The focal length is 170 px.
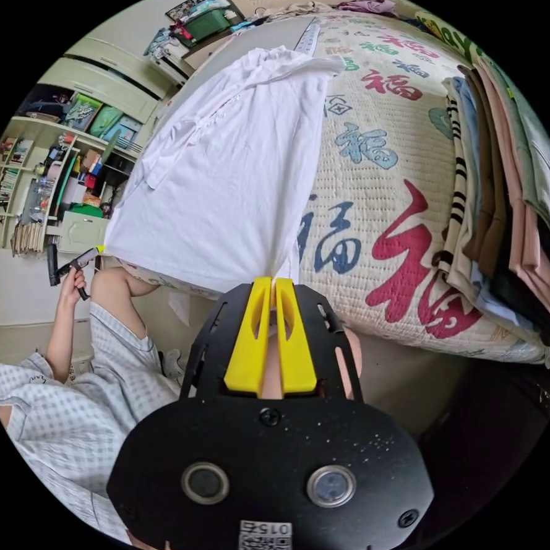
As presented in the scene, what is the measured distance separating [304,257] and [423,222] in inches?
6.18

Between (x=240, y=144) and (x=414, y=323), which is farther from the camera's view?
(x=240, y=144)

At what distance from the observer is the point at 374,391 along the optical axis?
22.81 inches

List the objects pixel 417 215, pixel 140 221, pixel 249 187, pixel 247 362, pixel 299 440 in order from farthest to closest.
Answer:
pixel 140 221, pixel 249 187, pixel 417 215, pixel 247 362, pixel 299 440

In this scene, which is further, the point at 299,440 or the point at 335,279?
the point at 335,279

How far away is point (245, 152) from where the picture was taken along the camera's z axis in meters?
0.238

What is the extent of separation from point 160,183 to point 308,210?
34.0cm

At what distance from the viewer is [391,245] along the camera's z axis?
0.171 meters

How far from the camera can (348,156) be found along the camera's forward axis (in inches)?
7.60

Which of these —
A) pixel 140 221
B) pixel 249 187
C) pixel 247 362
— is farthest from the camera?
pixel 140 221

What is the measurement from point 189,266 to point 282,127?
27.2 centimetres

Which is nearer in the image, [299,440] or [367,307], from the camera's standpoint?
[299,440]

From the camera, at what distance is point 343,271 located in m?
0.194

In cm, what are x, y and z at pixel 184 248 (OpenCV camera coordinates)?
(-15.2, -4.6, 27.0)

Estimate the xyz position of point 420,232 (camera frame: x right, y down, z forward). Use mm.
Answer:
(171, -52, 161)

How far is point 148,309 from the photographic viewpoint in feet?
3.710

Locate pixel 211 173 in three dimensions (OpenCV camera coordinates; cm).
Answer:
(-10.5, -17.2, 25.8)

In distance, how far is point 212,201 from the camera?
0.252m

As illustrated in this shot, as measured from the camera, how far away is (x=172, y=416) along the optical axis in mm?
39

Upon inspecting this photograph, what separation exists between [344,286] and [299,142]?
0.678 feet

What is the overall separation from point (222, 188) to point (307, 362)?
0.267m

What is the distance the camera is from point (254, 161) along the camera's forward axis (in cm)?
23.2

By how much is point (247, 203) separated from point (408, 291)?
23.4 cm
